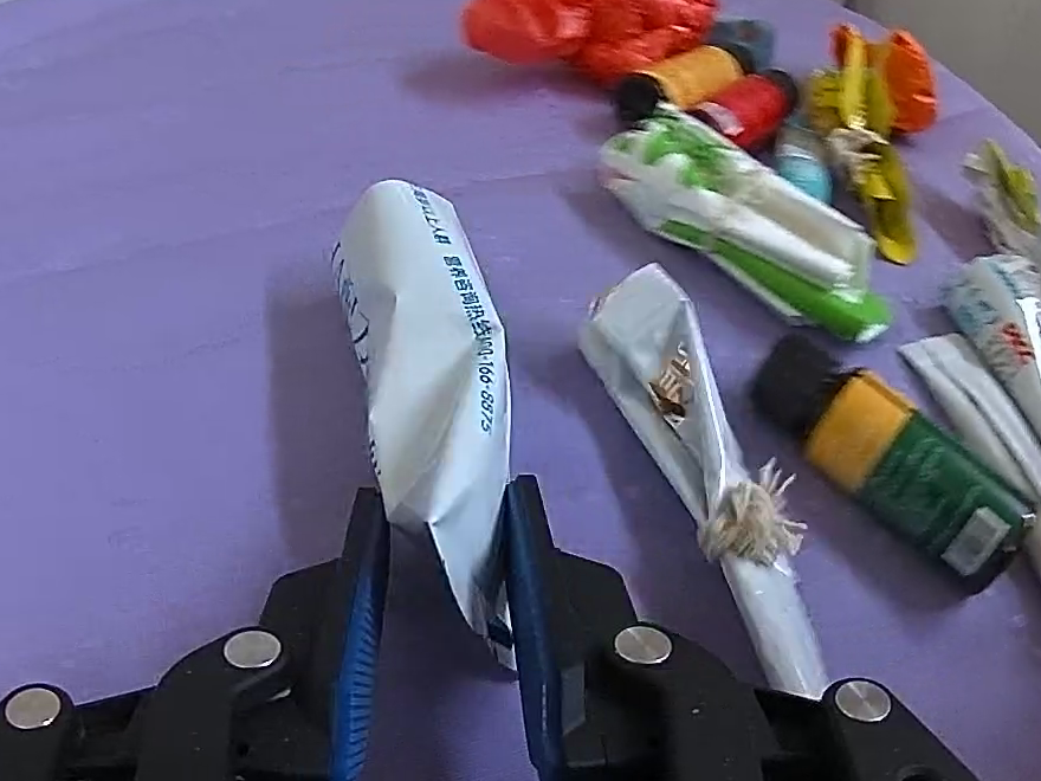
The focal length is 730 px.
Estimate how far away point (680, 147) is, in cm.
18.6
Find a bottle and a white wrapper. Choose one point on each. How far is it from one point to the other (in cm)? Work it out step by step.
Bottle: at (923, 483), depth ~ 11.7 cm
White wrapper: at (424, 328), depth ~ 13.1 cm
Difference across the image ~ 10.2 cm
Depth difference = 13.1 - 11.7 = 1.4 cm
Straight-line distance = sqrt(difference across the image**2 + depth difference**2) = sqrt(10.2**2 + 1.4**2) = 10.3 cm
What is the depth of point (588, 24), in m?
0.242
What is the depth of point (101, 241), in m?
0.200
